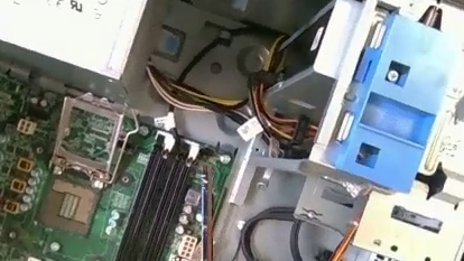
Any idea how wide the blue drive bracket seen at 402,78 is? 1.8 in
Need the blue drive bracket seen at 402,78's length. 3.2 in
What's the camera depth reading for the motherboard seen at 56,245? 14.5 in
